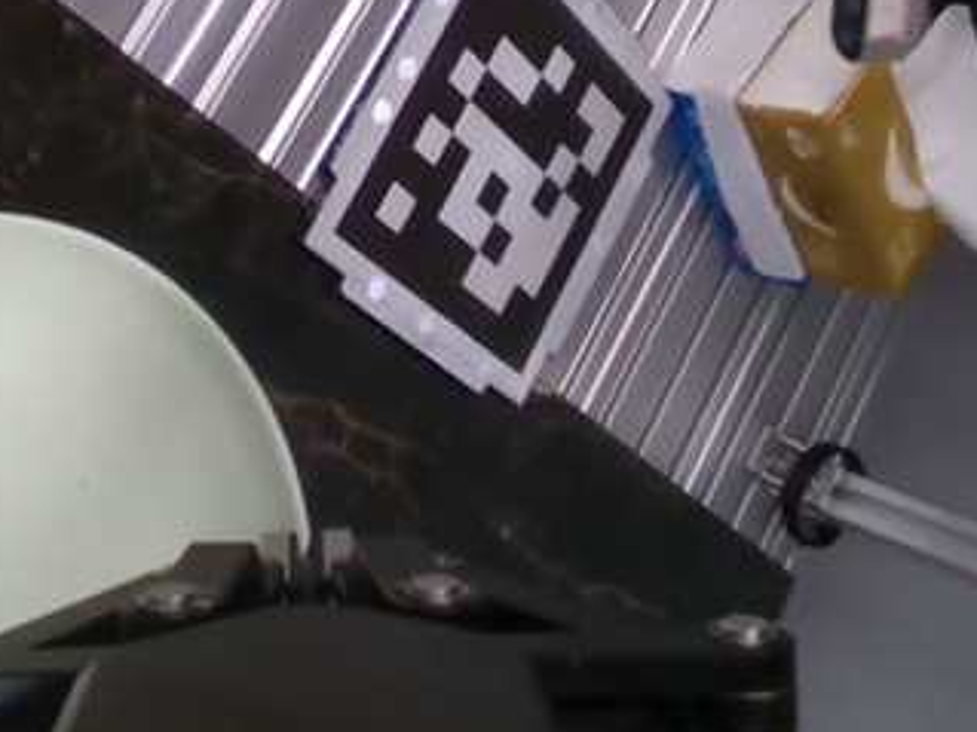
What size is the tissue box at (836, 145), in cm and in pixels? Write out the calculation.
True size ≈ 14.9 cm
Edge pixels: (791, 30), (895, 295)
Size in the image = √((895 - 791)² + (295 - 30)²) = 285 px
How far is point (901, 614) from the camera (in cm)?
97.3
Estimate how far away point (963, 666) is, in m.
0.933
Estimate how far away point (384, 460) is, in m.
0.616
